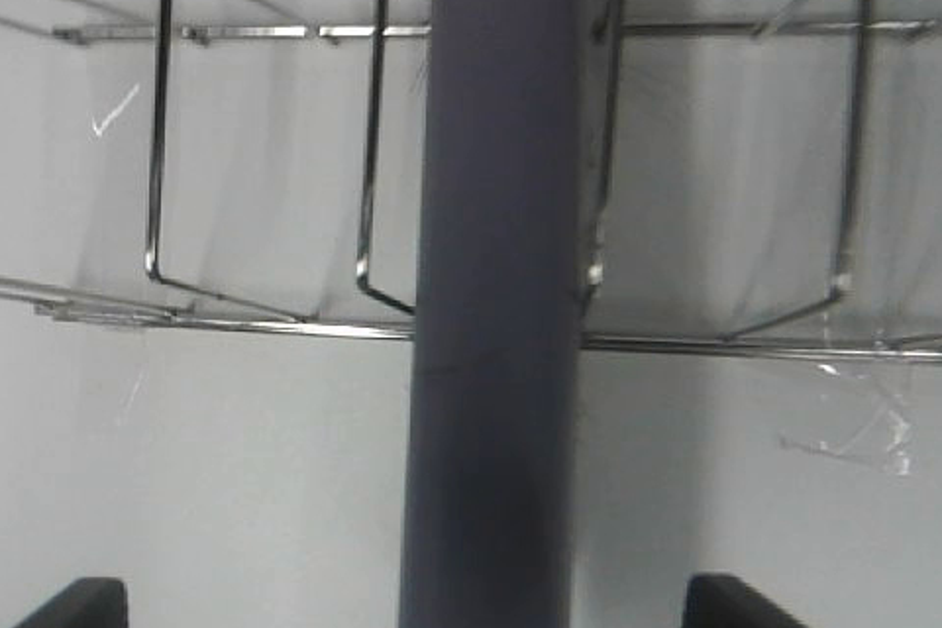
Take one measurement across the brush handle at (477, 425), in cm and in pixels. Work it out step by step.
Physical size ≈ 2.8 cm
Edges: (411, 423), (572, 428)
Size in the image = √((572 − 411)² + (428 − 423)²) = 161 px
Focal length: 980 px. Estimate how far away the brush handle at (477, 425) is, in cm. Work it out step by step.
Distance from the camera = focal length × physical size ÷ size in the image = 980 × 2.8 ÷ 161 = 17.0 cm
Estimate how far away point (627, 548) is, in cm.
26.4
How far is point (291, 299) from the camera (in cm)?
27.5
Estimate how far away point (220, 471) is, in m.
0.28
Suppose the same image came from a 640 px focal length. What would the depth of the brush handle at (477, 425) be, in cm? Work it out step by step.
Distance from the camera = focal length × physical size ÷ size in the image = 640 × 2.8 ÷ 161 = 11.1 cm
